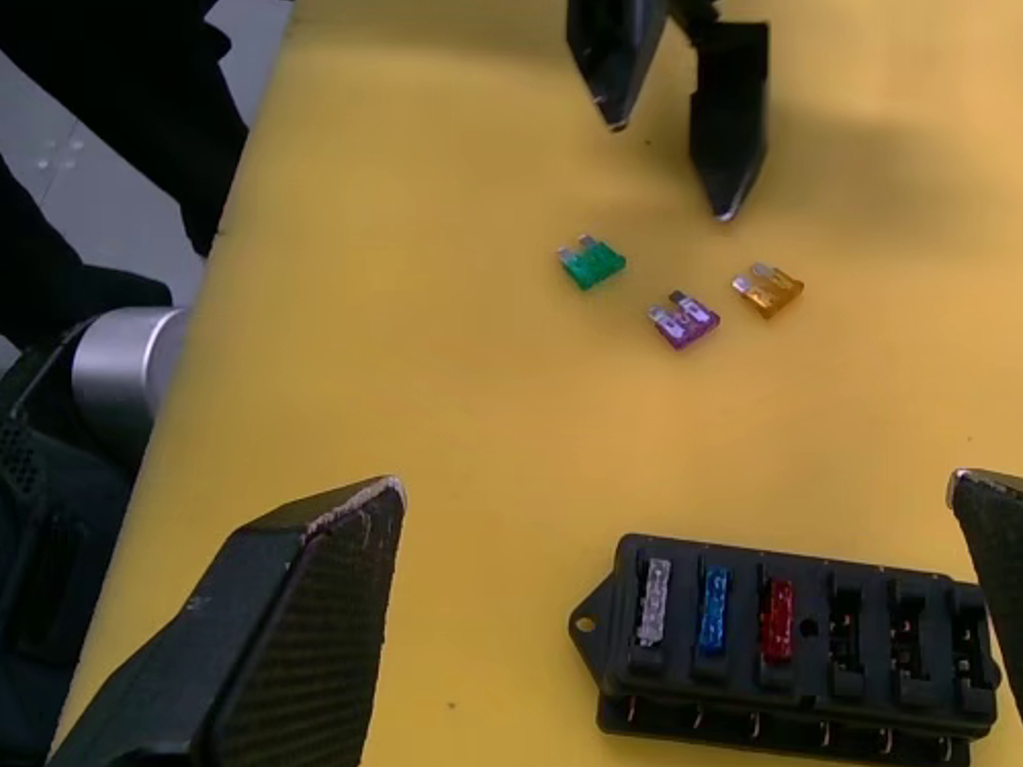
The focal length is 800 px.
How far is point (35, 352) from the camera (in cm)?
35.6
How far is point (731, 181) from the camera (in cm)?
28.2
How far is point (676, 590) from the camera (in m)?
0.195
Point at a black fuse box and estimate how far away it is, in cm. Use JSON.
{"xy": [727, 647], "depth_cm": 18.8}
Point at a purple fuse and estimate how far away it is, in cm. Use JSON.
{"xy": [682, 326], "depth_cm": 25.9}
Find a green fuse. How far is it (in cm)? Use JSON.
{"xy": [596, 260], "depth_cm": 26.9}
